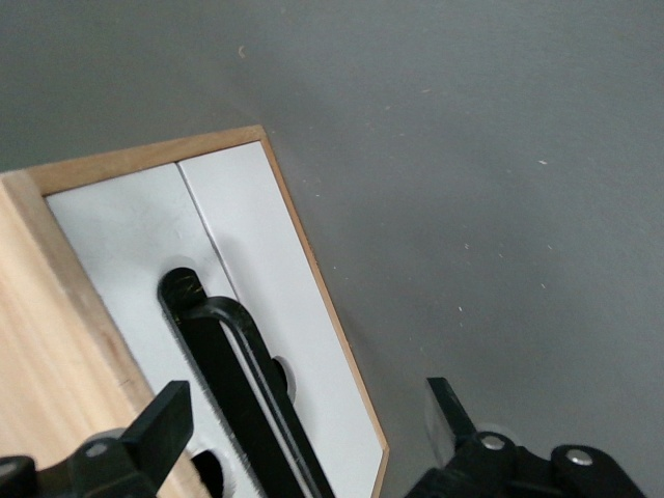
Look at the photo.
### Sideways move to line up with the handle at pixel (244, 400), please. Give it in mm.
40 left

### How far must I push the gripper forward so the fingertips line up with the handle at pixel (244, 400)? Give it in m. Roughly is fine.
0.06

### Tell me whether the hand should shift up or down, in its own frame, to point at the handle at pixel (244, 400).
down

